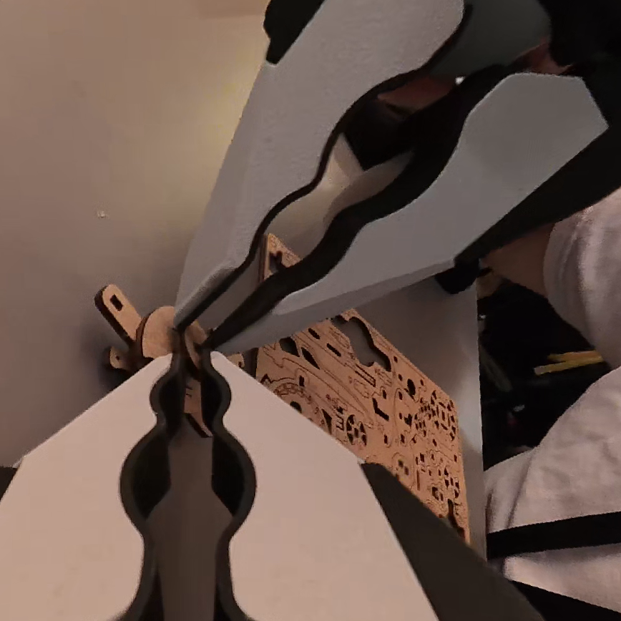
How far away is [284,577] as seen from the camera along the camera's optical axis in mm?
72

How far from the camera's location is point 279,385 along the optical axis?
8.50 inches

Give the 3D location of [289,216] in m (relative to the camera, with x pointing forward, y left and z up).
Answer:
(0.274, 0.014, 0.039)

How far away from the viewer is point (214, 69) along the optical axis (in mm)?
264

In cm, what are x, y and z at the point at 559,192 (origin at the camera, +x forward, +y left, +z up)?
(15.1, -5.3, 2.4)

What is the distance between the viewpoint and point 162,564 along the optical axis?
14.3cm

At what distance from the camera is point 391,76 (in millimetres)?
138

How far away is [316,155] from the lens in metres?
0.139

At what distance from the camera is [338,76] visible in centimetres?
13.6

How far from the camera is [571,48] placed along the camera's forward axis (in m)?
0.147

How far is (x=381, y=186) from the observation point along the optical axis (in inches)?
6.72
